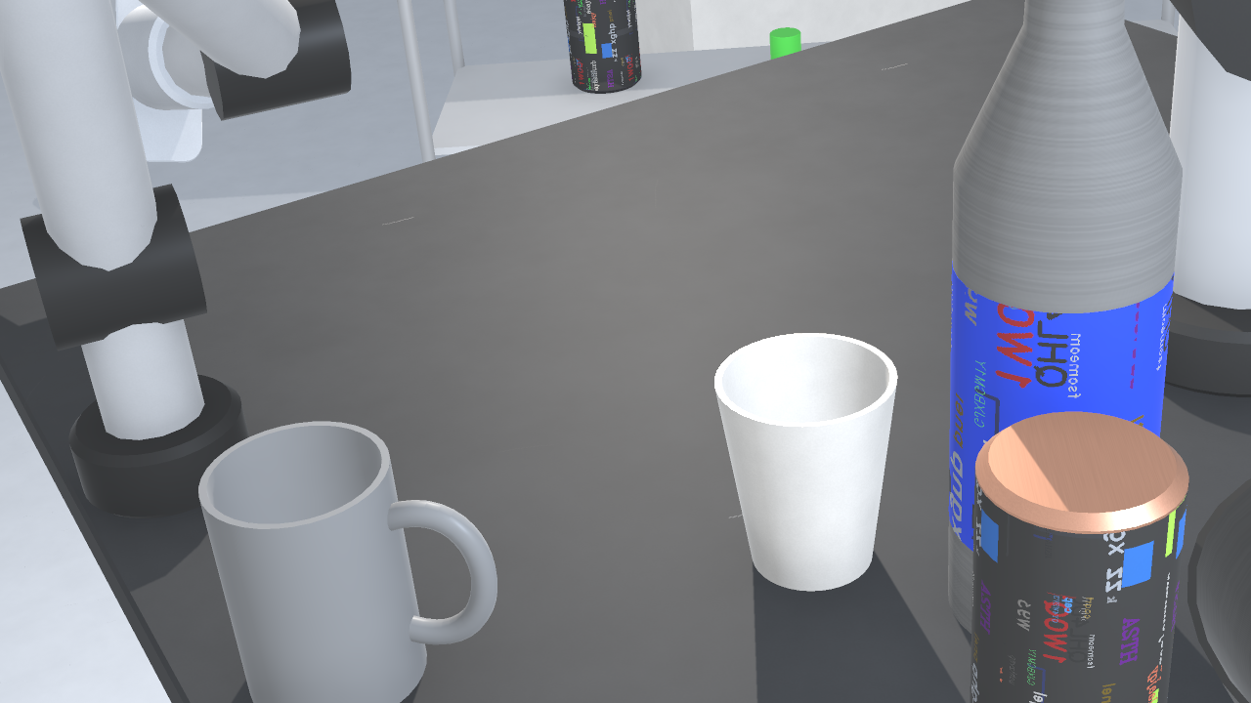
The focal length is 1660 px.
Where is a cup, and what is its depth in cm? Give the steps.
Pixel: (811, 465)
Edge pixels: (777, 584), (812, 333)
Apparent size = sqrt((812 - 777)^2 + (584 - 333)^2) = 253 px
Physical size: about 10.4 cm
Distance from the camera = focal length * physical size / apparent size = 1660 * 10.4 / 253 = 68.2 cm
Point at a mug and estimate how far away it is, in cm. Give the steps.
Pixel: (331, 568)
Edge pixels: (224, 594), (476, 528)
Apparent size = sqrt((476 - 224)^2 + (594 - 528)^2) = 260 px
Physical size: about 9.6 cm
Distance from the camera = focal length * physical size / apparent size = 1660 * 9.6 / 260 = 61.3 cm
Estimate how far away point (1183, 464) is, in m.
0.525
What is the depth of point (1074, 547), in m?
0.505
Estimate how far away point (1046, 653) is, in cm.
52.9
